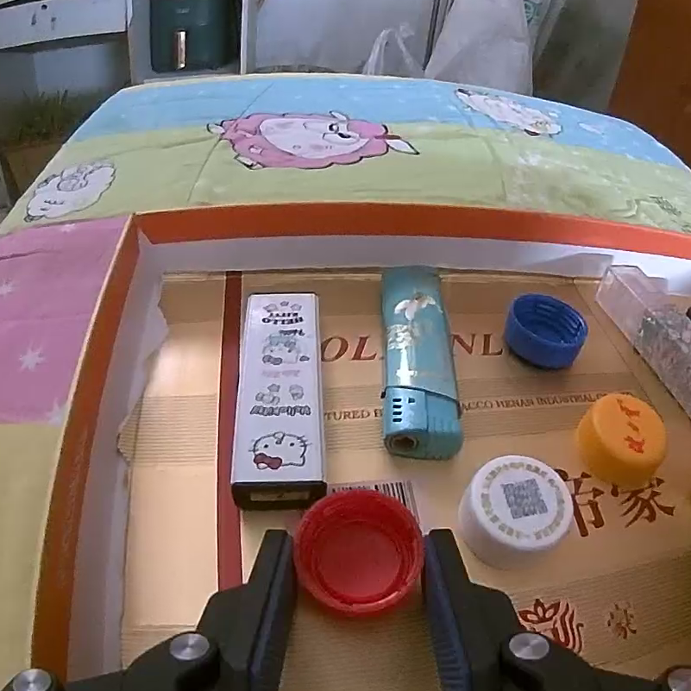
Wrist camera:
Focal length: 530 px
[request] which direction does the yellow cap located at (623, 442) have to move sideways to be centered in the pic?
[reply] Left
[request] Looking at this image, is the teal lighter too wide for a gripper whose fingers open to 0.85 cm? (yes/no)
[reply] Yes
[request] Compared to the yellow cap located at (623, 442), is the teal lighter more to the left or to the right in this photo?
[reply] Left
